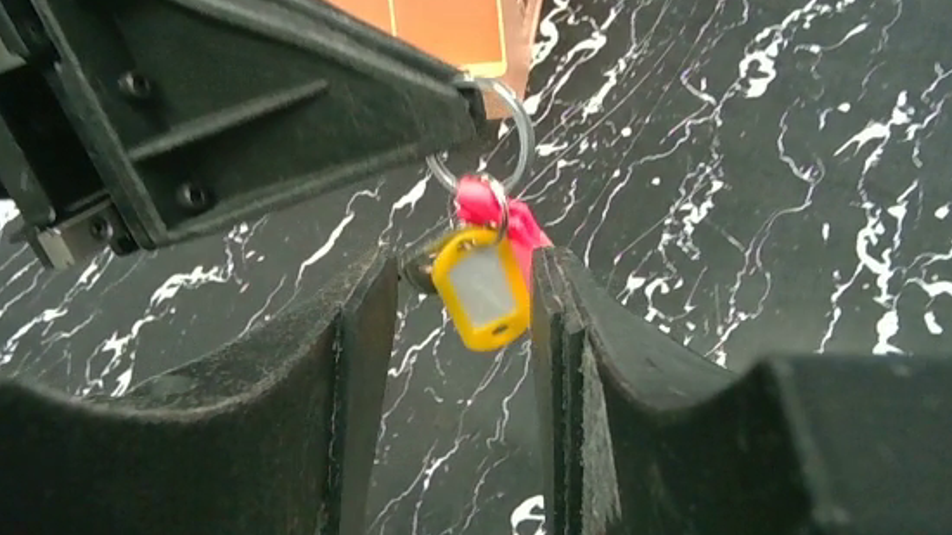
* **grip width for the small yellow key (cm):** 2.0
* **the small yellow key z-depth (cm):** 16.8
